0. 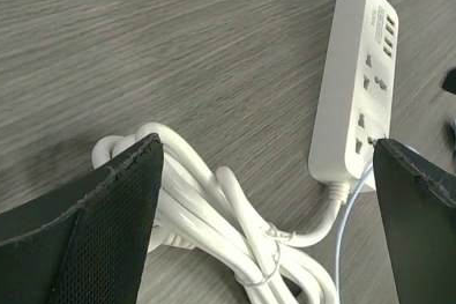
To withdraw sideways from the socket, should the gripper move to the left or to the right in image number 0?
Left.
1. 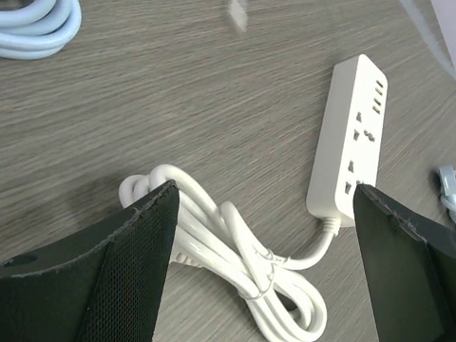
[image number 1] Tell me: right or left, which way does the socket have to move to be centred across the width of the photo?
Left.
